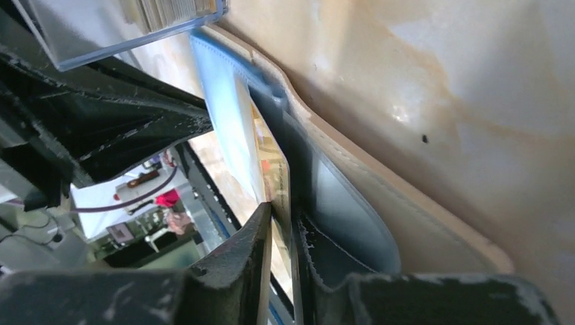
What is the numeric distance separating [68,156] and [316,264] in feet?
0.47

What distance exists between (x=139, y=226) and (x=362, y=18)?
12.922ft

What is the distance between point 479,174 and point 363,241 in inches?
1.79

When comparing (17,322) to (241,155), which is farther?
(241,155)

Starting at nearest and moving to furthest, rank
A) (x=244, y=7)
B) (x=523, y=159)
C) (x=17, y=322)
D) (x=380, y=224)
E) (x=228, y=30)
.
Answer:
1. (x=17, y=322)
2. (x=523, y=159)
3. (x=380, y=224)
4. (x=244, y=7)
5. (x=228, y=30)

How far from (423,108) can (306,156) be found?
0.157 ft

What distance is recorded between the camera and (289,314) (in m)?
0.31

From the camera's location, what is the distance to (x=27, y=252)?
77.5 centimetres

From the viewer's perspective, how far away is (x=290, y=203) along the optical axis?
0.13 meters

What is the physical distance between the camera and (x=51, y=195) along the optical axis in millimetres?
160

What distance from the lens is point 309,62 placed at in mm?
94

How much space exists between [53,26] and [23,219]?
977 mm

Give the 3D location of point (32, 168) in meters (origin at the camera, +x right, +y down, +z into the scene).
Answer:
(-0.122, 0.003, 0.153)

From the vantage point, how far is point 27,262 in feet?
2.46

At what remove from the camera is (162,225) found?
136.96 inches

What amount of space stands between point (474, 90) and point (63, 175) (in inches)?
7.42

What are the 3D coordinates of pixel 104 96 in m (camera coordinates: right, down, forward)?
(-0.086, -0.031, 0.150)

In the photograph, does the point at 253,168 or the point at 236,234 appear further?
the point at 253,168

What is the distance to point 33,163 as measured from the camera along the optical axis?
0.15 m

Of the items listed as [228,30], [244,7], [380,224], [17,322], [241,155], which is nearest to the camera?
[17,322]

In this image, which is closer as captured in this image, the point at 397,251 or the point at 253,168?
the point at 397,251

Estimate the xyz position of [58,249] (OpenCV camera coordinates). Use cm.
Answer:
(-63.1, 23.9, 88.3)

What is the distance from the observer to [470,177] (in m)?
0.06
